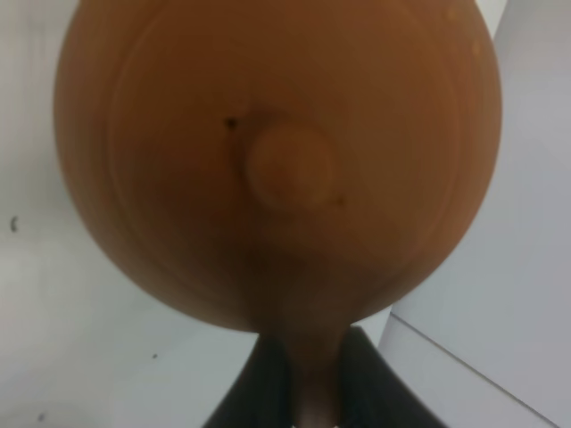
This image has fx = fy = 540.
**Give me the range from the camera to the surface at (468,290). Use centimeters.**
51.1

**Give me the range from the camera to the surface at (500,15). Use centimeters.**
41.3

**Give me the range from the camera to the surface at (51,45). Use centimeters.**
16.1

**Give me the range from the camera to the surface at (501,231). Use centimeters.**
47.3

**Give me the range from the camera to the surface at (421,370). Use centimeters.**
57.4

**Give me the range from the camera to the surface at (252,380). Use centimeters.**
9.3

